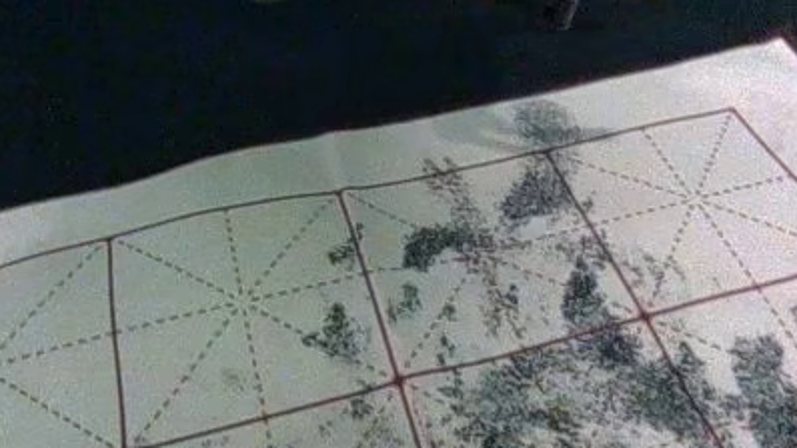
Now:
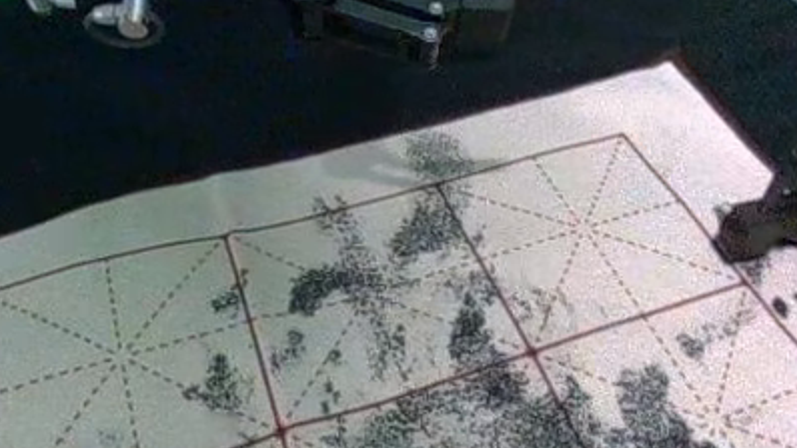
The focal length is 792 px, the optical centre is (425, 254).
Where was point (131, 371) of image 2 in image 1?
[251, 315]
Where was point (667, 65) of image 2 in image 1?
[779, 41]
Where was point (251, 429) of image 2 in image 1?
[369, 376]
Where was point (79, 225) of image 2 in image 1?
[197, 176]
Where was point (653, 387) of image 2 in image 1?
[768, 356]
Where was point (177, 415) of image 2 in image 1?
[296, 359]
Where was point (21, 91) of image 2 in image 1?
[138, 47]
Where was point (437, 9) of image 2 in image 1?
out of view
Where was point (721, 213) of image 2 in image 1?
out of view
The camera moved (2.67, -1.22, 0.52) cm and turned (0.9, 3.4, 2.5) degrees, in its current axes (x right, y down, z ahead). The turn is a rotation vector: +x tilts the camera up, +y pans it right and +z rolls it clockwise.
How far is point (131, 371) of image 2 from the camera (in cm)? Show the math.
In image 1: (251, 315)
Lens distortion: small
Corrected for the turn = (251, 315) rotated by (-0.9, -3.4, -2.5) degrees = (204, 337)
Disparity in x = 204 - 131 = 73 px
Pixels from centre = 204 - 425 = -221 px
Depth = (focal length × move right - pixels from centre × move ahead) / disparity = (792 × 2.67 - (-221) × 0.52) / 73 = (2114.64 - (-114.92)) / 73 = 2229.56 / 73 = 30.5 cm
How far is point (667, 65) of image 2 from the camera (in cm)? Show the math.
In image 1: (779, 41)
Lens distortion: small
Corrected for the turn = (779, 41) rotated by (-0.9, -3.4, -2.5) degrees = (714, 45)
Disparity in x = 714 - 667 = 47 px
Pixels from centre = 714 - 425 = 289 px
Depth = (focal length × move right - pixels from centre × move ahead) / disparity = (792 × 2.67 - 289 × 0.52) / 47 = (2114.64 - 150.28) / 47 = 1964.36 / 47 = 41.8 cm
